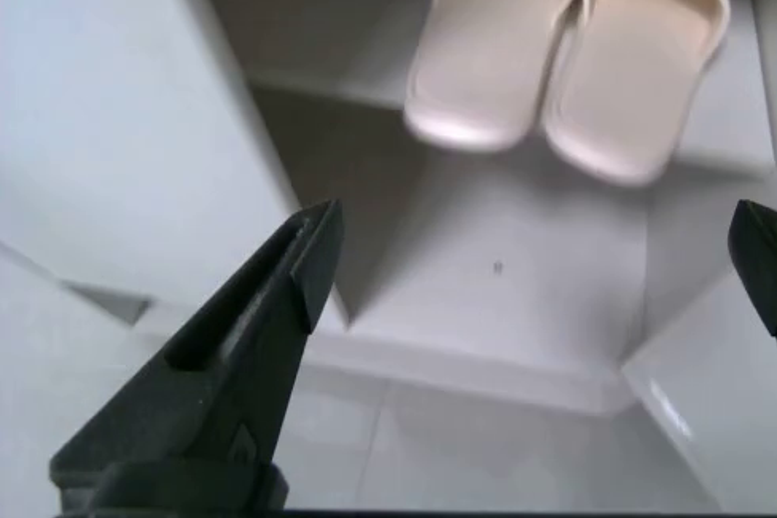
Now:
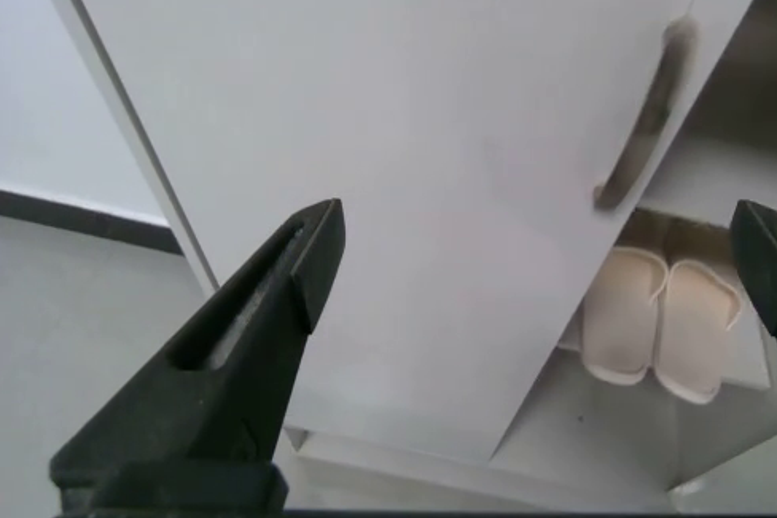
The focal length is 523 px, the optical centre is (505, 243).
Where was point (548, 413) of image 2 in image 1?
[449, 259]
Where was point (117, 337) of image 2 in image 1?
out of view
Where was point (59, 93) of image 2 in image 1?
out of view
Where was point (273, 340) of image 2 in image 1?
on the gripper
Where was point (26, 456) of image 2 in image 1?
out of view
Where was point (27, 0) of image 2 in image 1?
out of view
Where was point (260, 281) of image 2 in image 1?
on the gripper
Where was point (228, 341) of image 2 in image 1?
on the gripper
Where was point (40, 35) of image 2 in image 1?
out of view
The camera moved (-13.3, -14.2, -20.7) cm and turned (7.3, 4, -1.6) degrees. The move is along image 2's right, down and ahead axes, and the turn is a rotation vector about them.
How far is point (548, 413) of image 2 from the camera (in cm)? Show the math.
In image 1: (449, 259)
Lens distortion: small
Without the rotation = (449, 259) rotated by (-7.3, -4, 1.6) degrees = (409, 325)
Parallax in x = 409 - 548 = -139 px
Pixels from centre = 409 - 505 = -96 px
Depth = (focal length * move right - pixels from centre * move ahead) / parallax = (523 * (-13.3) - (-96) * (-20.7)) / (-139) = (-6955.9 - 1987.2) / (-139) = -8943.1 / (-139) = 64.3 cm
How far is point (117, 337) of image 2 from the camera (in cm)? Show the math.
In image 1: out of view, so can't triangulate
Depth ~ 75.4 cm
